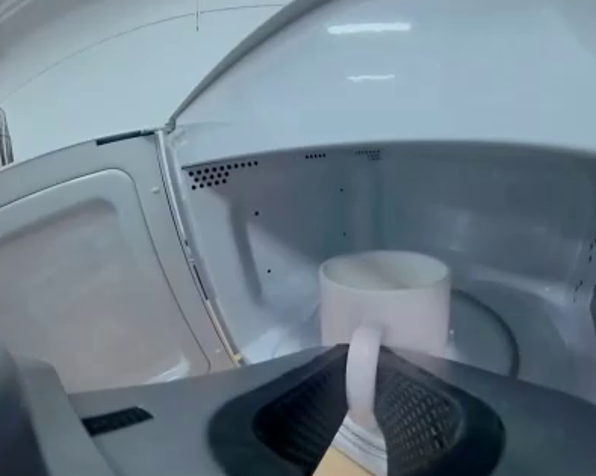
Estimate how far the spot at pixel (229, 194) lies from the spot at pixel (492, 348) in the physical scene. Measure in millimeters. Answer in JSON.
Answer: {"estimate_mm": 274}
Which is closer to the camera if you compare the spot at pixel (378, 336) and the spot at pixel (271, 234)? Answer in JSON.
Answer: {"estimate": "spot at pixel (378, 336)"}
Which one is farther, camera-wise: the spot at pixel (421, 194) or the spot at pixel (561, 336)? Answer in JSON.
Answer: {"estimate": "spot at pixel (421, 194)"}
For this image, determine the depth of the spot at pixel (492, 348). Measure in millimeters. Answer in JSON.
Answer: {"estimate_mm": 149}
